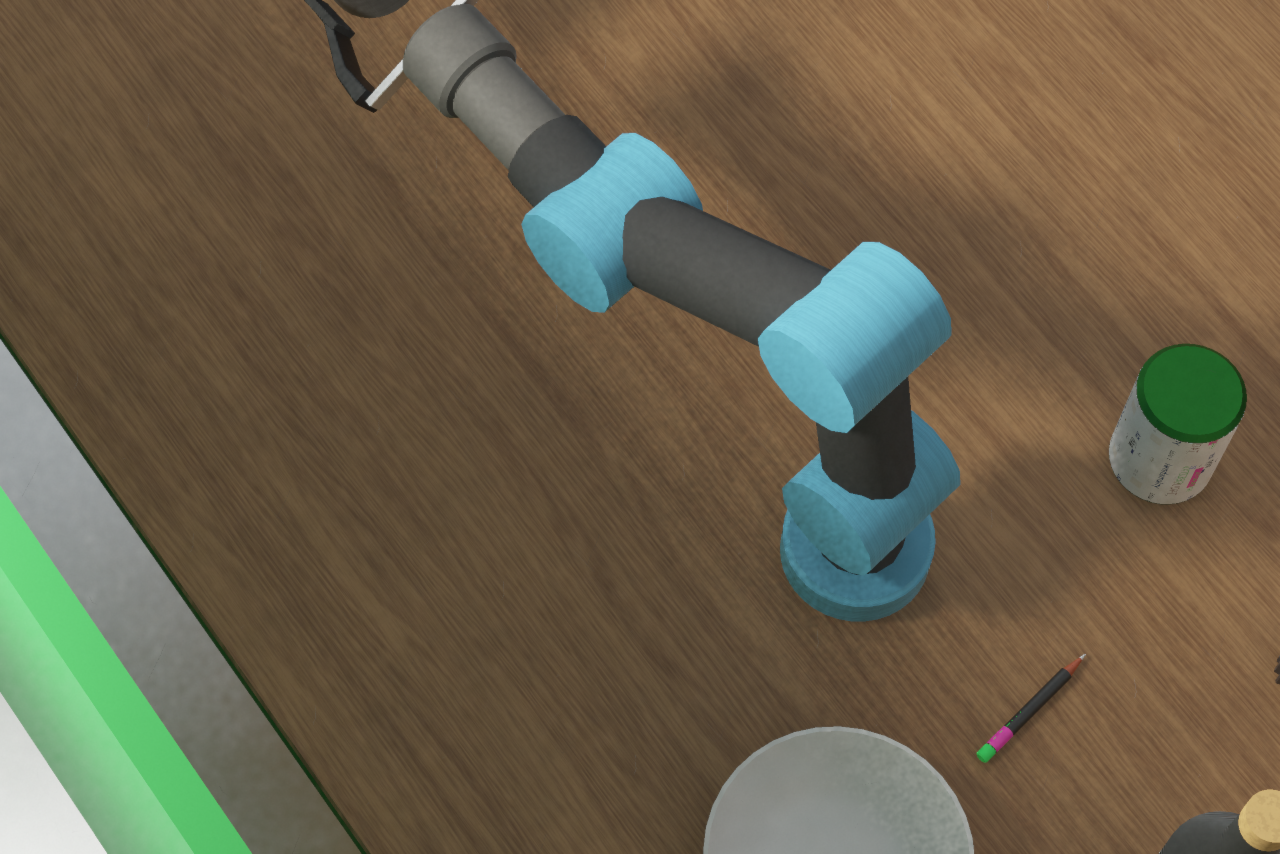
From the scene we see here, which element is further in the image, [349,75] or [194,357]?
[194,357]

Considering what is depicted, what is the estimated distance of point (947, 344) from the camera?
6.282 feet

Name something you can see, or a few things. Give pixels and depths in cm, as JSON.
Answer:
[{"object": "can", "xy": [1177, 423], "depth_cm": 177.0}]

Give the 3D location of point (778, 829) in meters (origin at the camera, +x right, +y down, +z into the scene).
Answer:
(0.091, 0.264, 1.753)

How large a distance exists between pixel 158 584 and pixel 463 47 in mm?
973

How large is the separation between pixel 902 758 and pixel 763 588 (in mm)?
165

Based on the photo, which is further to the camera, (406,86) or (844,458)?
(406,86)

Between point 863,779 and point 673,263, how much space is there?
374 millimetres

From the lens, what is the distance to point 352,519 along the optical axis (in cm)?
184.6

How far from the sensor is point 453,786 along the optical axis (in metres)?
1.766

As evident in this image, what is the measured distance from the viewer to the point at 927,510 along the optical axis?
172.8 cm

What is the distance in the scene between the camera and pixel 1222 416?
1.773m

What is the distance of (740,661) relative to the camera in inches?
71.17

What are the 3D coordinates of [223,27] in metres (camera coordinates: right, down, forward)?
(-0.315, -0.302, 2.016)

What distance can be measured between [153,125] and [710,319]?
54.8 centimetres

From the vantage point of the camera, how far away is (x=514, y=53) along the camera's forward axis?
1.750 metres

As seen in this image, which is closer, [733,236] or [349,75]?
[733,236]

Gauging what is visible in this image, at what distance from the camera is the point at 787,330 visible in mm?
1568
